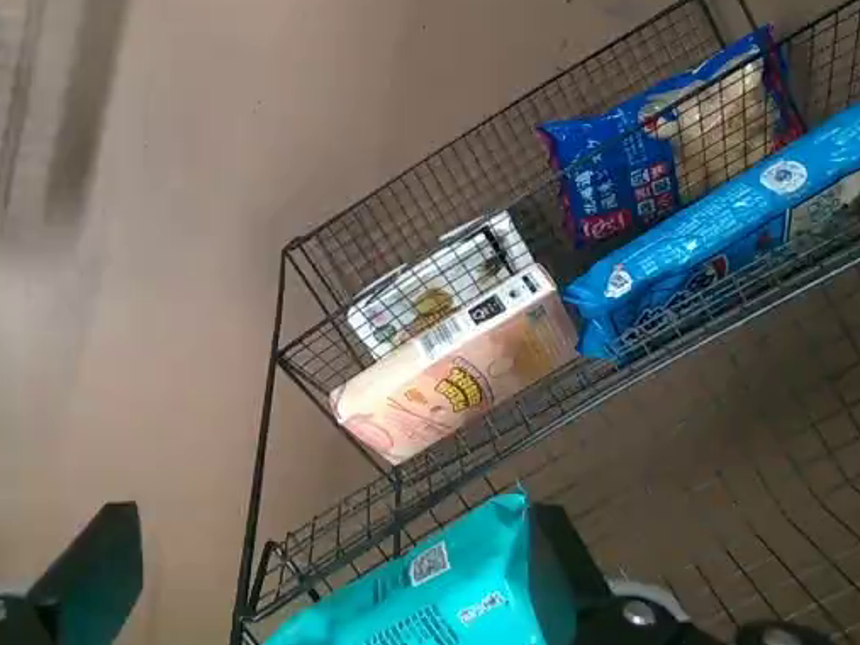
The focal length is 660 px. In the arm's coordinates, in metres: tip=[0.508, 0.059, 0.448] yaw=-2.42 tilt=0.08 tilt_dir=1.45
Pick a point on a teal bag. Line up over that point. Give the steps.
Teal bag: pixel (407, 616)
Spot straight below the gripper: (396, 259)
Gap right in the picture ≈ 0.015 m
Gap up in the picture ≈ -0.072 m
Picture right, in the arm's axes = (cos(yaw), sin(yaw)) = (cos(-2.42), sin(-2.42)) = (-0.751, -0.661)
Picture up, in the arm's axes = (-sin(yaw), cos(yaw)) = (0.661, -0.751)
Move = gap right × picture right + gap up × picture up = 0.015 × (-0.751, -0.661) + (-0.072) × (0.661, -0.751) = (-0.059, 0.044) m
Goal = tip + move = (0.508, 0.059) + (-0.059, 0.044) = (0.449, 0.103) m
Length of the move = √((-0.059)² + 0.044²) = 0.074 m
Lined up to begin with (within 0.02 m)? 0.074 ≥ 0.02, so no
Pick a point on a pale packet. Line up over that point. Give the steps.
Pale packet: pixel (450, 355)
Spot straight below the gripper: (396, 259)
Gap right in the picture ≈ 0.038 m
Gap up in the picture ≈ -0.031 m
Picture right, in the arm's axes = (cos(yaw), sin(yaw)) = (cos(-2.42), sin(-2.42)) = (-0.751, -0.661)
Picture up, in the arm's axes = (-sin(yaw), cos(yaw)) = (0.661, -0.751)
Move = gap right × picture right + gap up × picture up = 0.038 × (-0.751, -0.661) + (-0.031) × (0.661, -0.751) = (-0.049, -0.002) m
Goal = tip + move = (0.508, 0.059) + (-0.049, -0.002) = (0.459, 0.057) m
Length of the move = √((-0.049)² + (-0.002)²) = 0.049 m
Lined up to begin with (within 0.02 m)? 0.049 ≥ 0.02, so no
